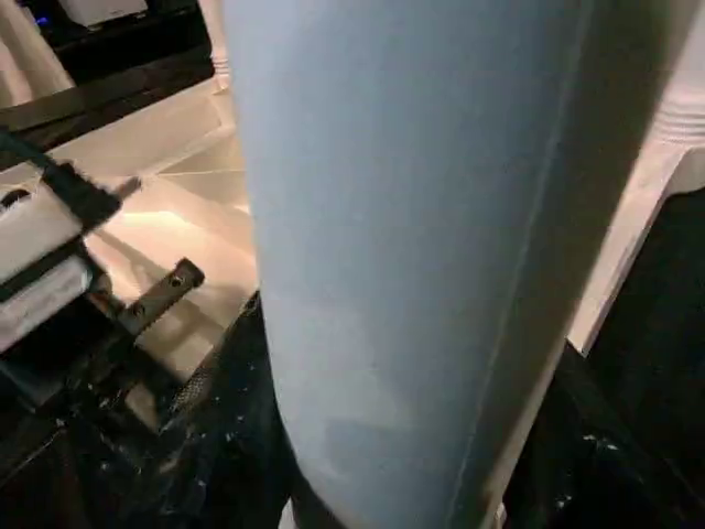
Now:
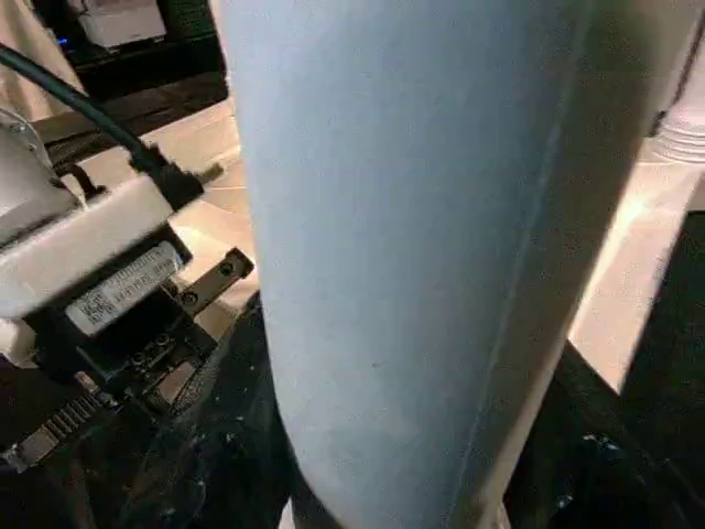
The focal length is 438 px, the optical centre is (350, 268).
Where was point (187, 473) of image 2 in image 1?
on the gripper
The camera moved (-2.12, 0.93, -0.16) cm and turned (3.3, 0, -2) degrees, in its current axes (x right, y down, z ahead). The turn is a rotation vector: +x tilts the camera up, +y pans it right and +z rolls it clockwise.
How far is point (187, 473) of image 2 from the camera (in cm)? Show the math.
In image 1: it moves with the camera, so can't triangulate
Depth by eye ~ 5.6 cm
